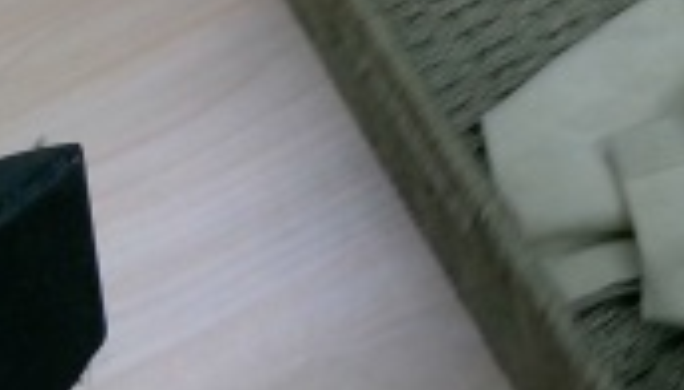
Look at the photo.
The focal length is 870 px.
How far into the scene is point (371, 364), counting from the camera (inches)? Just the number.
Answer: 11.4
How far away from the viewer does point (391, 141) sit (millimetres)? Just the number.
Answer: 261
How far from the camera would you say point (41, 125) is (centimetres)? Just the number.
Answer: 34.4
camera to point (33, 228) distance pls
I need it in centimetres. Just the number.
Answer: 8.5
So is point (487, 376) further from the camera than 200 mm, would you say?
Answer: Yep.
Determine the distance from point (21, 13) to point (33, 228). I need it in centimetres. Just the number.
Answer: 30.6
